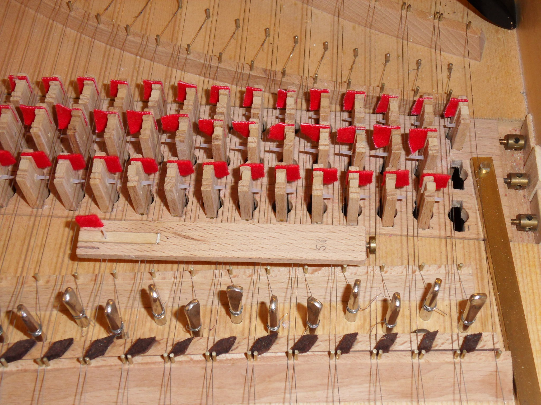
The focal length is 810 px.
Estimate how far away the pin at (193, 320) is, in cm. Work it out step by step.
Edge pixels: (193, 299), (196, 336)
Real size ≈ 1.3 cm
Size in the image = √((196 - 193)² + (336 - 299)²) = 37 px
Depth = focal length × real size / size in the image = 810 × 1.3 / 37 = 28.5 cm
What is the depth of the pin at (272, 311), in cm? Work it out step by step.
Edge pixels: (271, 296), (274, 332)
Real size ≈ 1.2 cm
Size in the image = √((274 - 271)² + (332 - 296)²) = 36 px
Depth = focal length × real size / size in the image = 810 × 1.2 / 36 = 27.0 cm
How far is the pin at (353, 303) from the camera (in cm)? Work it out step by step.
Edge pixels: (359, 279), (349, 322)
Real size ≈ 1.5 cm
Size in the image = √((359 - 349)² + (322 - 279)²) = 44 px
Depth = focal length × real size / size in the image = 810 × 1.5 / 44 = 27.6 cm
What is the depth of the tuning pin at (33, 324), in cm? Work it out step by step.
Edge pixels: (16, 308), (45, 340)
Real size ≈ 1.5 cm
Size in the image = √((45 - 16)² + (340 - 308)²) = 43 px
Depth = focal length × real size / size in the image = 810 × 1.5 / 43 = 28.3 cm
